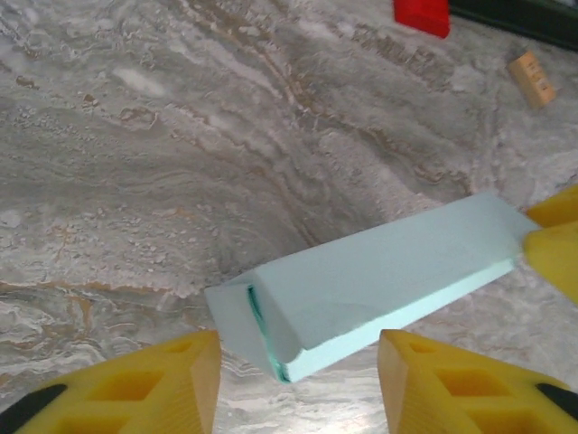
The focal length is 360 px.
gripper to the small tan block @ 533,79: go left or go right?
Going by the photo, right.

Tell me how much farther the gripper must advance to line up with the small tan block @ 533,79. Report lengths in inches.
Roughly 14.1 in.

